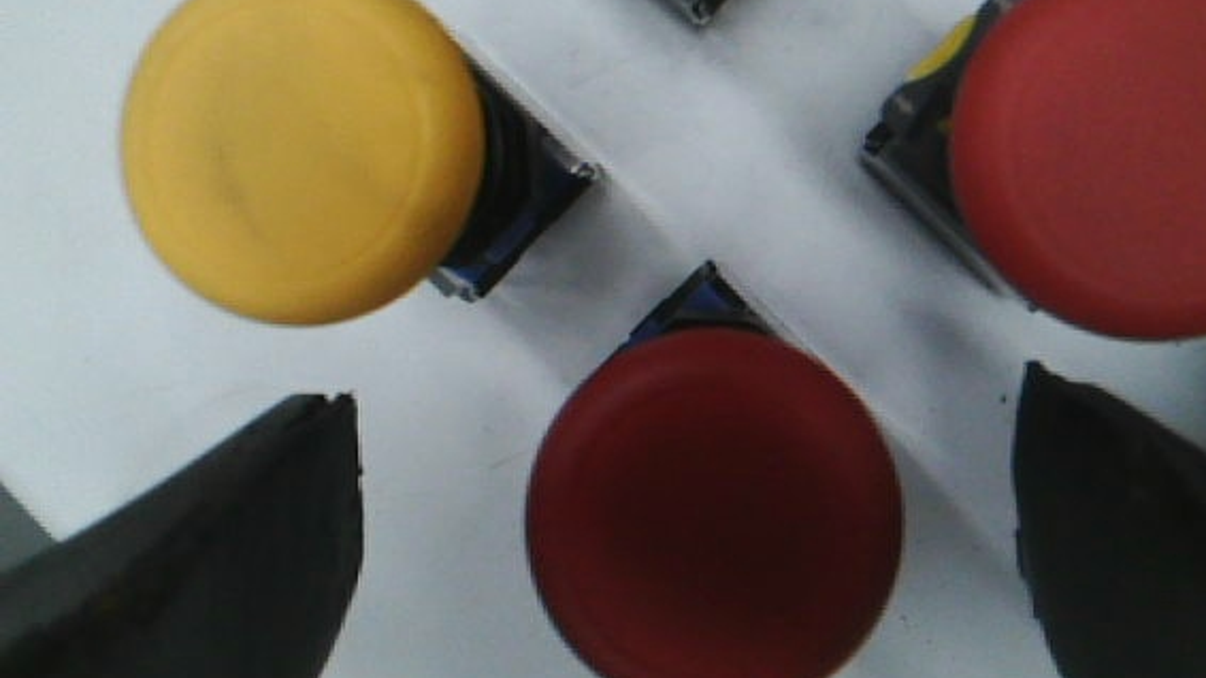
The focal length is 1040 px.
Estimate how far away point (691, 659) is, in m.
0.10
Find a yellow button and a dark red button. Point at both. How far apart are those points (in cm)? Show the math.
Yellow button: pixel (305, 137), depth: about 10.7 cm
Dark red button: pixel (712, 510), depth: about 10.5 cm
Difference in the image plane: about 5.6 cm
Depth difference = 10.7 - 10.5 = 0.2 cm
Straight-line distance = sqrt(difference in the image plane^2 + depth difference^2) = sqrt(5.6^2 + 0.2^2) = 5.6 cm
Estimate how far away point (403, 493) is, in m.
0.18
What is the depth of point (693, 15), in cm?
16.3
